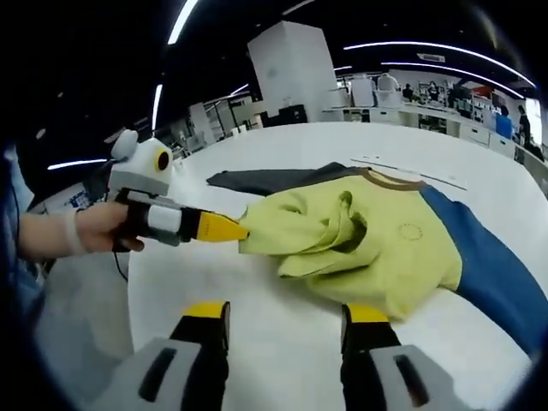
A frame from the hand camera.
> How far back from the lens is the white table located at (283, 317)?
Approximately 15.5 cm.
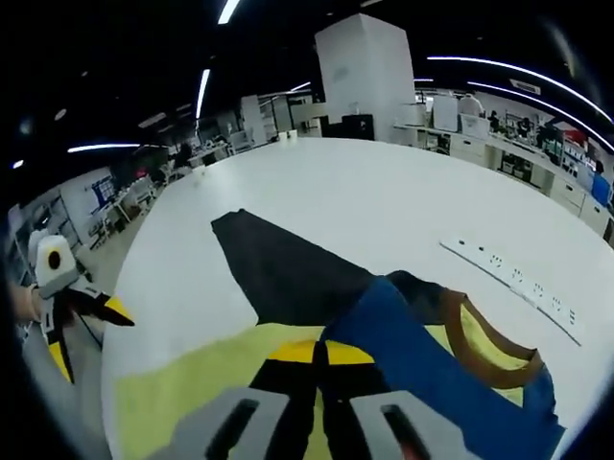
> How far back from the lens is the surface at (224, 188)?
Approximately 63.3 cm.
